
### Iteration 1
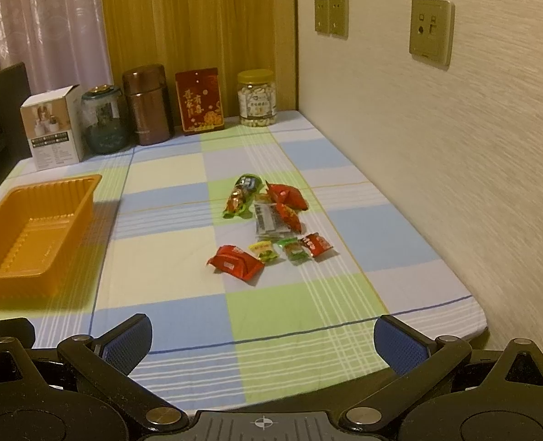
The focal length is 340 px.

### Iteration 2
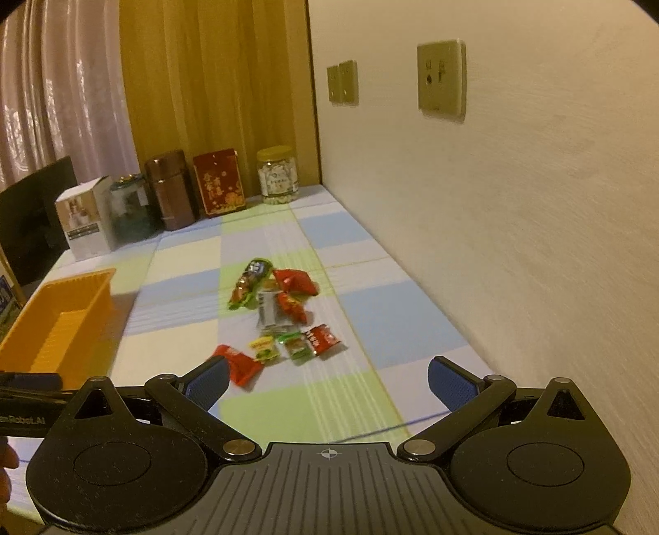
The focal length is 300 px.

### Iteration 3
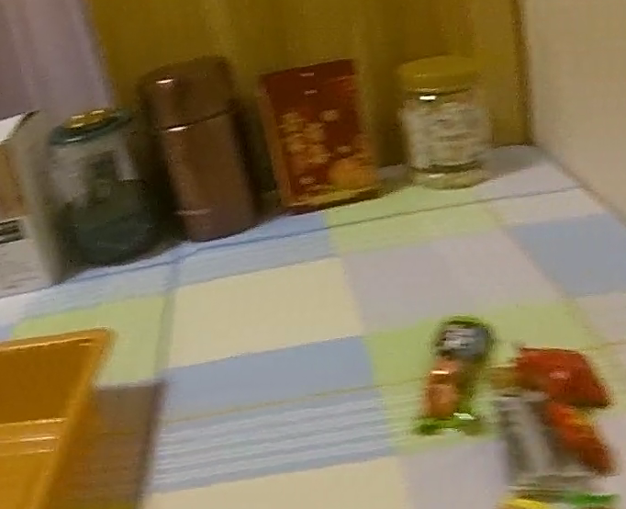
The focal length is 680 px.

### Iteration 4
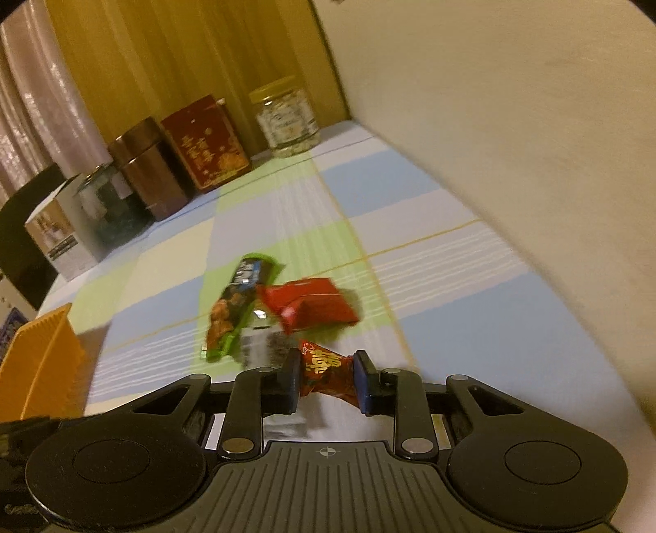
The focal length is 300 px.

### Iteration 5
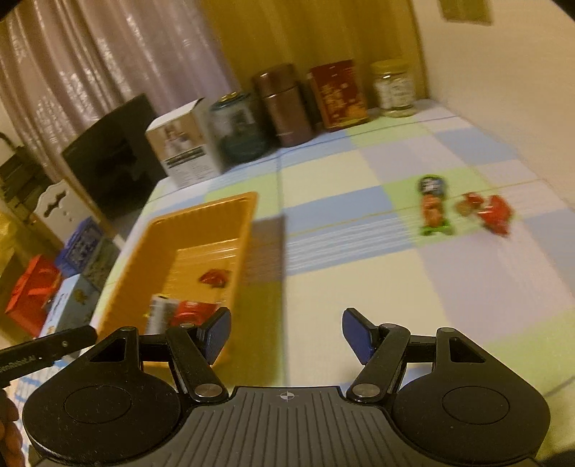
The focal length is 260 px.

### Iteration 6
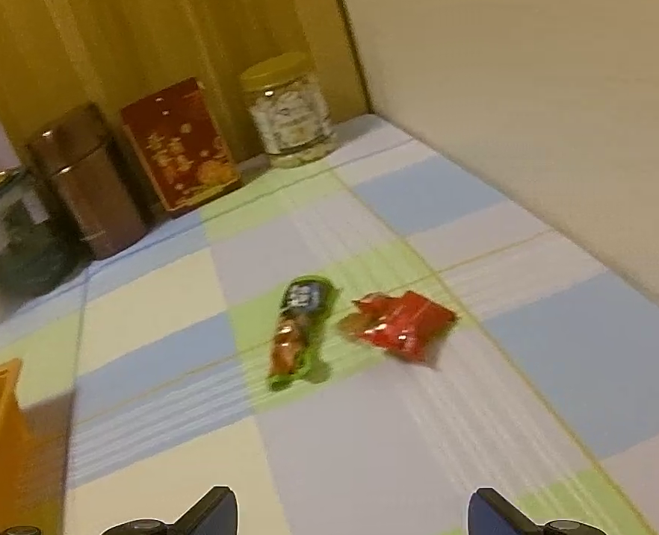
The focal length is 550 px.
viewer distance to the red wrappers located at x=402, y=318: 382mm.
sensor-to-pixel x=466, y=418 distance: 329mm.
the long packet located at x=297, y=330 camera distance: 416mm.
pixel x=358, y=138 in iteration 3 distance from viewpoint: 755mm.
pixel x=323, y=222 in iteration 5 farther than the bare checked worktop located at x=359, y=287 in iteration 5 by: 97mm.
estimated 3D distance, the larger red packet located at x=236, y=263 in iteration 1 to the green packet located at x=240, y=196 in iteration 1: 156mm.
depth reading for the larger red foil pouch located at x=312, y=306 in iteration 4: 209mm.
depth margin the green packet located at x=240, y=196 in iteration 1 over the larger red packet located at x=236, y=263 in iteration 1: 126mm.
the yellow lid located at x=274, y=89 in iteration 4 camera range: 439mm.
